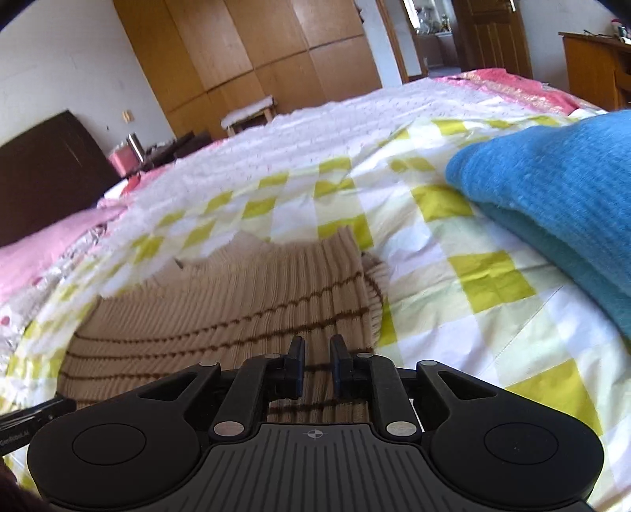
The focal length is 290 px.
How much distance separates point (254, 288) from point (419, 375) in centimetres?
19.7

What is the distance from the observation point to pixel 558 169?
0.117 meters

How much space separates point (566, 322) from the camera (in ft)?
0.461

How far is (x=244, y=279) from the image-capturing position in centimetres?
27.3

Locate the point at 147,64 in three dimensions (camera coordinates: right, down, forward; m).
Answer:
(-1.345, -1.655, 1.605)

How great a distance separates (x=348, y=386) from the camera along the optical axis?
3.50 inches

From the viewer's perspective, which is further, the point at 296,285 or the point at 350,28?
the point at 350,28

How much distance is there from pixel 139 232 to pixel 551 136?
2.517 feet

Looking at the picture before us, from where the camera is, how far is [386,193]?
31.3cm

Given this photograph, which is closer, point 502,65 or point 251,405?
point 251,405

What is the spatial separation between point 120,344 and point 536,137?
42.6 centimetres

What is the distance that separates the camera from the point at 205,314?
0.258 meters

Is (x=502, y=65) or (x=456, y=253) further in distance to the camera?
(x=502, y=65)

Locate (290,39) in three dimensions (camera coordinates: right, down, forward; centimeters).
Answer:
(-18.4, -162.1, 156.8)

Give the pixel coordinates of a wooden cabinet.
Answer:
(592, 67)

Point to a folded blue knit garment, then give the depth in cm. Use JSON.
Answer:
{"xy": [552, 189], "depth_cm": 12.3}

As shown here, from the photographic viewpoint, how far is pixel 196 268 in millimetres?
324

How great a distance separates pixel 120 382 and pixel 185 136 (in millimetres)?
1713

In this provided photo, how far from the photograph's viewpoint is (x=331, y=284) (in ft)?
0.729
